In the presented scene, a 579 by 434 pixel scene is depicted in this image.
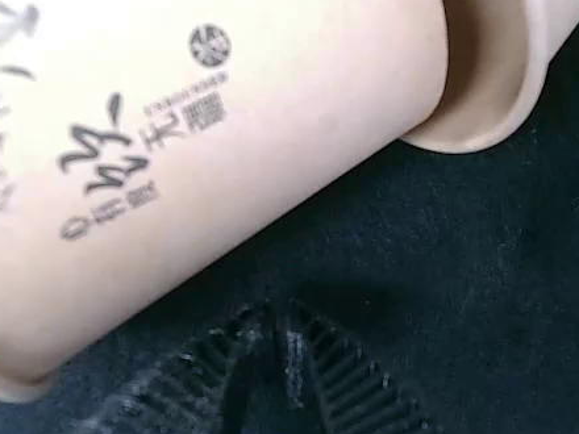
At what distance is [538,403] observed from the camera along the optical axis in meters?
0.148

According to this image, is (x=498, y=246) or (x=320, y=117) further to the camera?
(x=498, y=246)

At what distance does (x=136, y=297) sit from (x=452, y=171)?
0.090m

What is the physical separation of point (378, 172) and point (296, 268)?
3.3 cm

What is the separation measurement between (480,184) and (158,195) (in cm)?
9.4

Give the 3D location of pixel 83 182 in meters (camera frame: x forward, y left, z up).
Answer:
(0.084, 0.028, 0.005)

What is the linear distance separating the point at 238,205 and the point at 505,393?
92 millimetres

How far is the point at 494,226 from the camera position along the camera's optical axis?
0.501 feet

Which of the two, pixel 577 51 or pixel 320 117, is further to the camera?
pixel 577 51

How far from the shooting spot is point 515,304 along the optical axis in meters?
0.150

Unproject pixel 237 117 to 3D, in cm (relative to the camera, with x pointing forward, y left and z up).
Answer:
(9.3, 0.8, 1.5)

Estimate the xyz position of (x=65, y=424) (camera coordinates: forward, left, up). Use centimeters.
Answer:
(14.5, 5.4, -5.0)

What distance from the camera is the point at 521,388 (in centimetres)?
14.9

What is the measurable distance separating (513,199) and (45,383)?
11.7 cm

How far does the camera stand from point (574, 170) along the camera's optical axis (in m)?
0.154

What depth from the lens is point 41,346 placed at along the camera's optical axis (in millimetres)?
91

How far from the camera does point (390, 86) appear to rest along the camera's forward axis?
10.8cm

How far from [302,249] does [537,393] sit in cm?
7.0

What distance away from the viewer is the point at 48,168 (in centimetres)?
8.1

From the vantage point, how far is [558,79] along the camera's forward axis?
157mm

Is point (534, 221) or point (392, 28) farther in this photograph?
point (534, 221)
